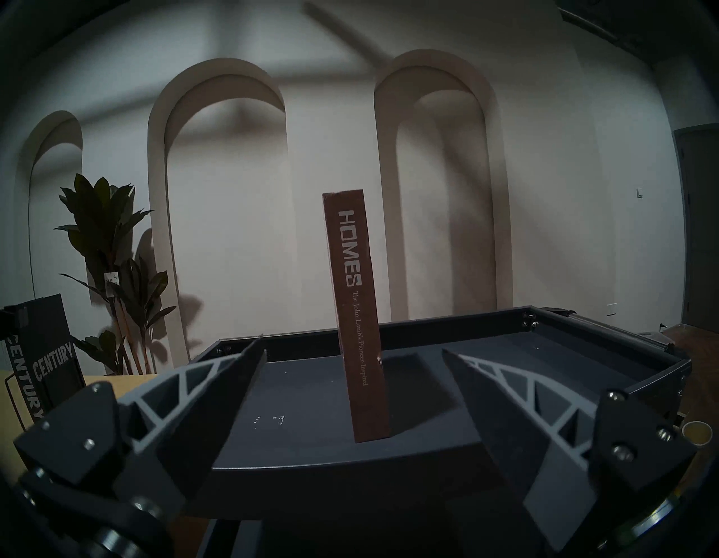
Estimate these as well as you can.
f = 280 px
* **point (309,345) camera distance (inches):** 21
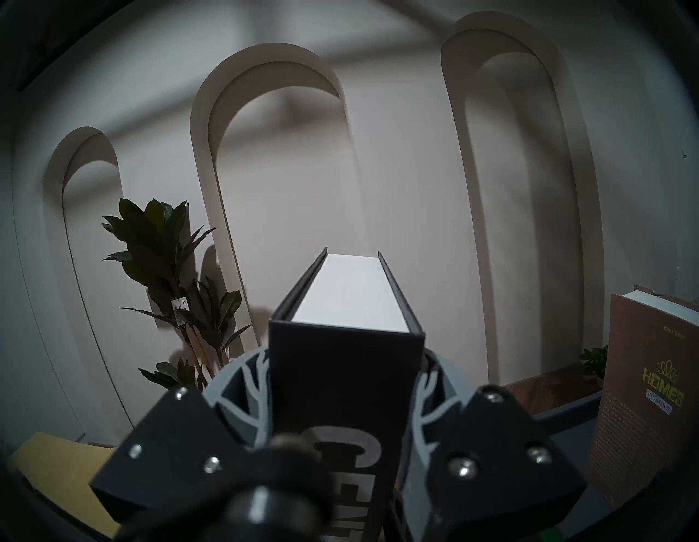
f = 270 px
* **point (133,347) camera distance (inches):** 65
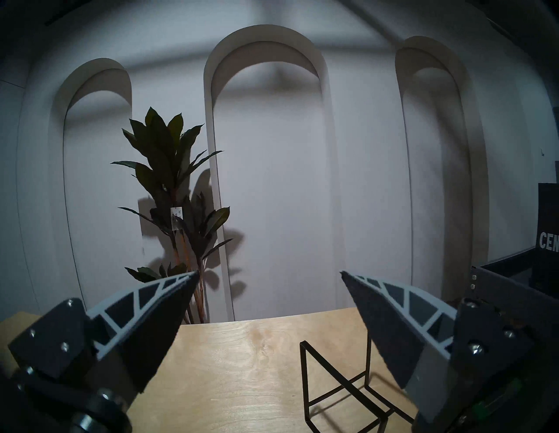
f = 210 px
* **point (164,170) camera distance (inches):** 40
